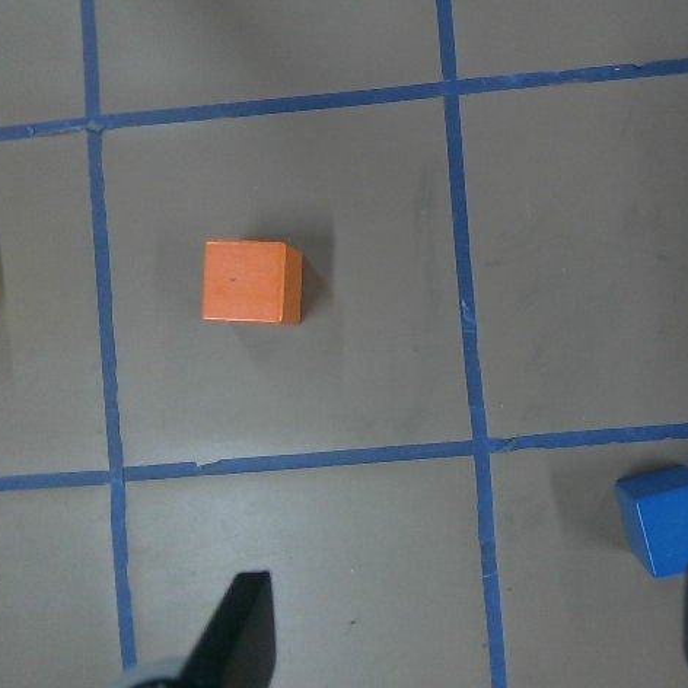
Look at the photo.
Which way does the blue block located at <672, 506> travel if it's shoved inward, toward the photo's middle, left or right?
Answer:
Left
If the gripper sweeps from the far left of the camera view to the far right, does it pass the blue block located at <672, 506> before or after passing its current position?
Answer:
After
